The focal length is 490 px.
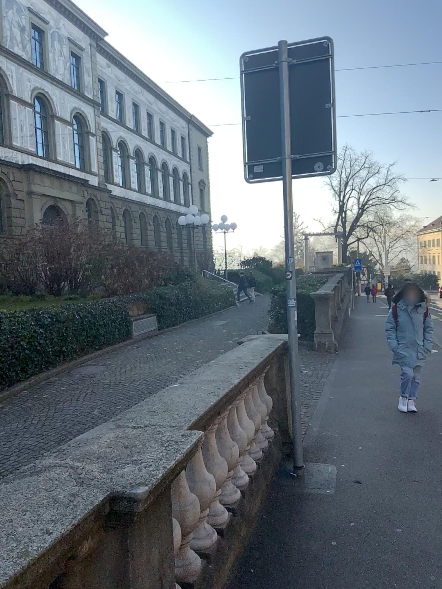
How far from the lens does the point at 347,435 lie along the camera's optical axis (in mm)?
4840

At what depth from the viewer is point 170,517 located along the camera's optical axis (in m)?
1.76

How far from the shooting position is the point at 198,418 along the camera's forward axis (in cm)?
196

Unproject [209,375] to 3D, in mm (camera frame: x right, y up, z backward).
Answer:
(-58, -478, -2684)

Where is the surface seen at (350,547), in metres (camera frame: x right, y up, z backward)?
(0.76, -1.53, -2.88)

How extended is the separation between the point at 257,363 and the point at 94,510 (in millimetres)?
2066

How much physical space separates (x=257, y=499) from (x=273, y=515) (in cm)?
19

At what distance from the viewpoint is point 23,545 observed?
100 cm

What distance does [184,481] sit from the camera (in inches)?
87.9

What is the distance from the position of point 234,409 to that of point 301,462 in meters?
1.37

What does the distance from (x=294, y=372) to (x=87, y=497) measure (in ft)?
9.65

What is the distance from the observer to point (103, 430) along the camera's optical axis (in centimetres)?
169

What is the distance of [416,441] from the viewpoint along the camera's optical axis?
4.66m

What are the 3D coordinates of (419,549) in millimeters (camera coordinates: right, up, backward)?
(1161, -1528, -2854)

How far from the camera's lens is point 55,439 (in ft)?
5.32

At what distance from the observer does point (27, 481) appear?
1.27m
